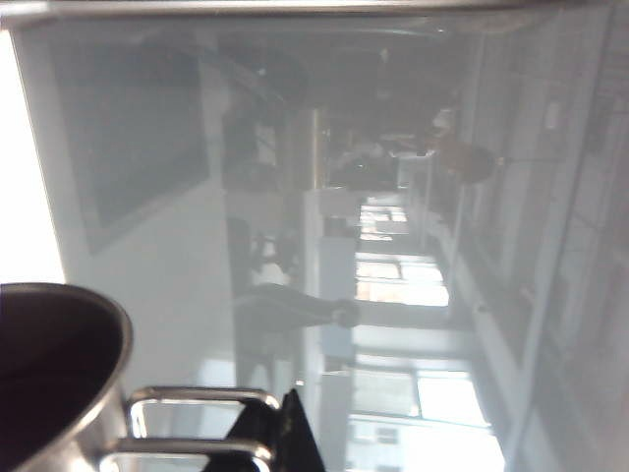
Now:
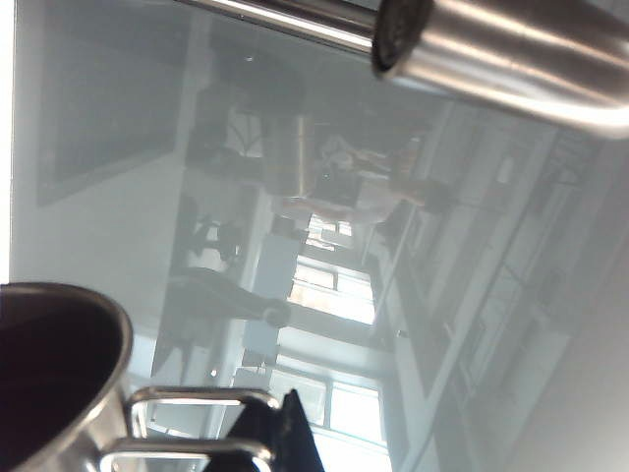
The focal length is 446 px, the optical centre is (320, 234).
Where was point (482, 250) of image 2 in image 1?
[546, 204]
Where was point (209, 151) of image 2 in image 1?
[247, 170]
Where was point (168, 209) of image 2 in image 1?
[221, 235]
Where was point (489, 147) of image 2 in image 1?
[530, 95]
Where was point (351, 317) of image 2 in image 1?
[422, 302]
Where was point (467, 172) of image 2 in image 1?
[512, 127]
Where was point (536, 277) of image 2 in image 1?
[612, 220]
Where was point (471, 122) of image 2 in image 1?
[504, 74]
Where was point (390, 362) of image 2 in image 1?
[473, 340]
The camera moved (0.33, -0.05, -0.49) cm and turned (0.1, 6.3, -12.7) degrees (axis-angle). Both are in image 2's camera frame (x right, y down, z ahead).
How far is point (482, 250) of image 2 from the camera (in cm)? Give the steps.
Same point in image 1: (546, 204)
Lens distortion: small
Without the rotation = (546, 204) rotated by (-0.1, -6.3, 12.7) degrees = (489, 249)
Disparity in x = 489 − 482 = 7 px, too small to triangulate
Depth ≈ 35.8 cm
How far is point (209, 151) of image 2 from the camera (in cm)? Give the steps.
Same point in image 1: (247, 170)
Lens distortion: small
Without the rotation = (247, 170) rotated by (-0.1, -6.3, 12.7) degrees = (212, 149)
Disparity in x = 212 − 209 = 3 px, too small to triangulate
Depth ≈ 34.6 cm
